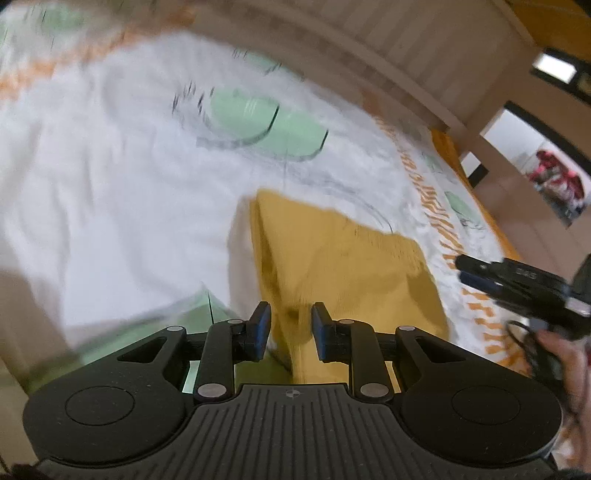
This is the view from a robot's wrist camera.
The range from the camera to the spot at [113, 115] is 23.1 cm.
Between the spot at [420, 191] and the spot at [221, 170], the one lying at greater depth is the spot at [420, 191].
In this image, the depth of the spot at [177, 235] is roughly 18.5 cm.
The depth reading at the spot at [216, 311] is 16.1 cm.
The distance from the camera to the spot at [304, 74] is 80.1 cm.
